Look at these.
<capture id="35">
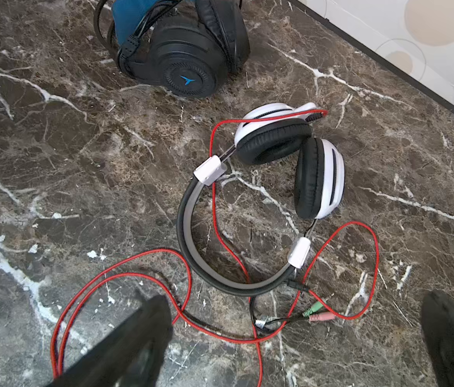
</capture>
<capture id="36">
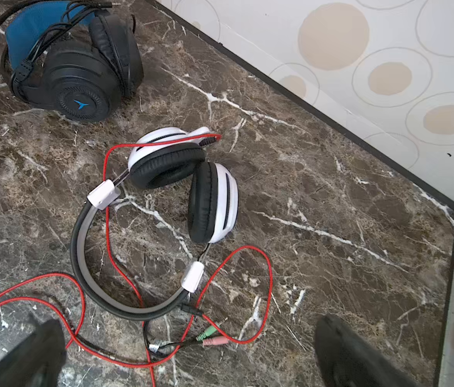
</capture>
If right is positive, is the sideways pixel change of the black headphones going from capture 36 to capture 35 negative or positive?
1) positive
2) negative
1)
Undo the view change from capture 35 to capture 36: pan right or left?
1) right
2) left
2)
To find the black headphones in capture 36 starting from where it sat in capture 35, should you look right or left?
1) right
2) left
2)
